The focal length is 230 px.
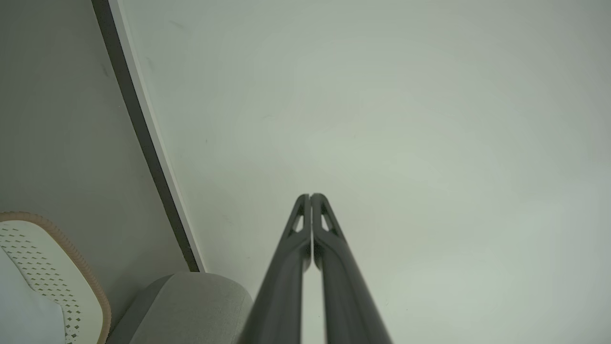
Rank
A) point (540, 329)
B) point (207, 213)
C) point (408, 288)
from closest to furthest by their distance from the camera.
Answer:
1. point (207, 213)
2. point (408, 288)
3. point (540, 329)

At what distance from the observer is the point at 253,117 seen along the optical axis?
625mm

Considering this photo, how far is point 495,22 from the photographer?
1.613 ft

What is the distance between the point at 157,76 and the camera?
57.8 centimetres

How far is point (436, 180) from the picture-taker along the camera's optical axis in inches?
27.68

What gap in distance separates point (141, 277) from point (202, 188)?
1.048 ft

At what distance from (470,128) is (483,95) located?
0.287 ft

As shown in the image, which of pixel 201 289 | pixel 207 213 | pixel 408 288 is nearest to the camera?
pixel 201 289

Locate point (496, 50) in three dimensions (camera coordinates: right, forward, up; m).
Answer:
(0.438, 0.520, 0.301)

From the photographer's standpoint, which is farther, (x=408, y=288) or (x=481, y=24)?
(x=408, y=288)

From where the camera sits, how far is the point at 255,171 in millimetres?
710

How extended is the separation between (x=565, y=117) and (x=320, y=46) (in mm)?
675

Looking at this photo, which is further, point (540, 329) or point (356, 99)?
point (540, 329)

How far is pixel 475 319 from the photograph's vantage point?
1069mm

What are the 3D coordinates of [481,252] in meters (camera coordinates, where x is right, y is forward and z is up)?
(0.649, 0.847, -0.264)

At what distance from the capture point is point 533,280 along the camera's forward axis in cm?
91.8

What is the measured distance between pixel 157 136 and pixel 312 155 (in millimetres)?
446

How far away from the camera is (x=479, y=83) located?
1.832 feet

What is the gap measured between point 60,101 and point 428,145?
862 millimetres

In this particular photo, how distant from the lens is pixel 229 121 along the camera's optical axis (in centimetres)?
63.2

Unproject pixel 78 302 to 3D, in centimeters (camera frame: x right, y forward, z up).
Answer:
(-40.2, 38.5, -21.4)

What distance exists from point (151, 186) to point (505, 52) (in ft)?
3.353
